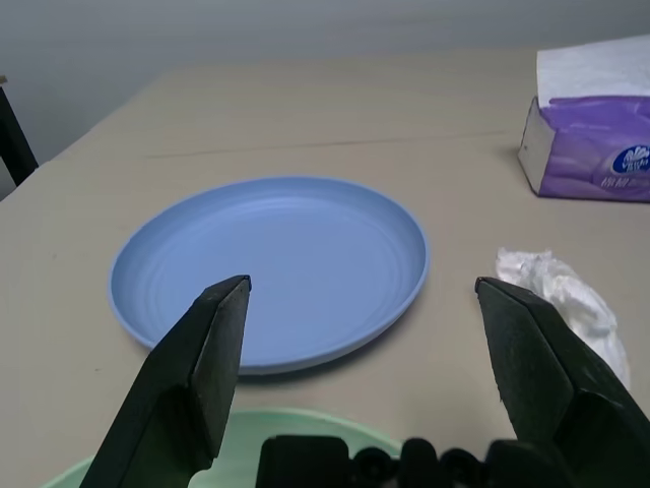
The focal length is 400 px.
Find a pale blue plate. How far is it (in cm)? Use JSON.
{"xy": [269, 269], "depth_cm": 26.1}
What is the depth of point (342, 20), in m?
0.96
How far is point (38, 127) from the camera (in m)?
1.22
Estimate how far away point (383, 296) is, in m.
0.23
